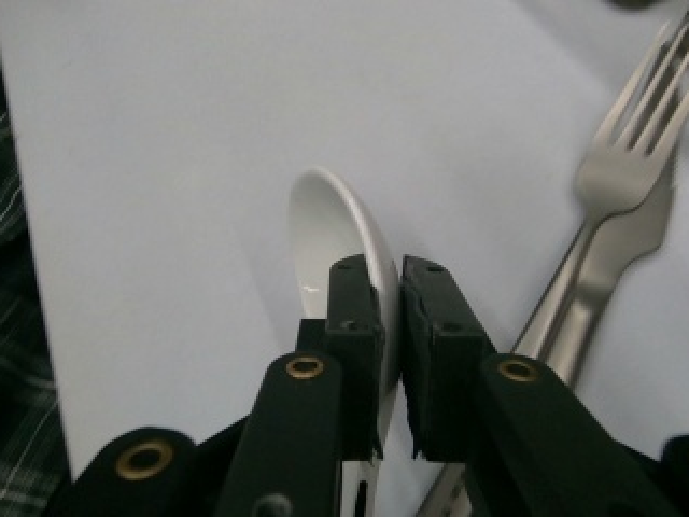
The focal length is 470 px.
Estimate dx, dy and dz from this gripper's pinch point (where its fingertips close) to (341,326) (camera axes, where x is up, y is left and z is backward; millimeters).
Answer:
(-3, 8, 34)

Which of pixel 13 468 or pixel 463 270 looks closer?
pixel 463 270

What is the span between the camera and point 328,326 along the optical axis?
0.257 feet

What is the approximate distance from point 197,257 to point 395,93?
0.332 ft

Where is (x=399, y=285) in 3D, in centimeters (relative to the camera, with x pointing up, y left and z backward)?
(-0.6, -1.2, -10.3)

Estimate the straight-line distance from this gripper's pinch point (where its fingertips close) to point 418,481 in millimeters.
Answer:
56

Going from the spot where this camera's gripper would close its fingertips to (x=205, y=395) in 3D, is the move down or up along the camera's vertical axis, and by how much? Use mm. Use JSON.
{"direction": "down", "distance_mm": 34}

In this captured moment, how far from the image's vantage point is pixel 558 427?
0.058 m

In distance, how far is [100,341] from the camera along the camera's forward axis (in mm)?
156

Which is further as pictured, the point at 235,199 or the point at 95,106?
the point at 95,106

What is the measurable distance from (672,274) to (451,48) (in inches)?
4.75

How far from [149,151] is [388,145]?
0.098 m

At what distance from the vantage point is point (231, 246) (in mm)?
166

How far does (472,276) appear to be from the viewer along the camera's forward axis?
0.152 metres

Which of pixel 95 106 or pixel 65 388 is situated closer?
pixel 65 388

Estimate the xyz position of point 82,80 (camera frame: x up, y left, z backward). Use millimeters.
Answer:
(83, 122, -214)

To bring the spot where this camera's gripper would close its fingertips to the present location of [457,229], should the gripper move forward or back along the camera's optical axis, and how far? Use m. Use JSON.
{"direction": "forward", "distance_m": 0.048}

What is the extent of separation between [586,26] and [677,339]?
0.434 feet

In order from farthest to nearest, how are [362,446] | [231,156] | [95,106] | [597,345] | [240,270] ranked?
[95,106] > [231,156] > [240,270] > [597,345] > [362,446]

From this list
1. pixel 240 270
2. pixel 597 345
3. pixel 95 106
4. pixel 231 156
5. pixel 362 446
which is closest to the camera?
pixel 362 446

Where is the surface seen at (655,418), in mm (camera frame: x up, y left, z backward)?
(-44, -85, -128)

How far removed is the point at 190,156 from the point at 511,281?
0.427 feet

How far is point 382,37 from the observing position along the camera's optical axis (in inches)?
8.05

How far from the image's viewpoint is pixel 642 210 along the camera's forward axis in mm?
153

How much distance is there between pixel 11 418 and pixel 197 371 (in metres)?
0.145

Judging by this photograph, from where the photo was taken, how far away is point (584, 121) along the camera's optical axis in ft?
0.570

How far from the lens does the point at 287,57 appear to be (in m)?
0.206
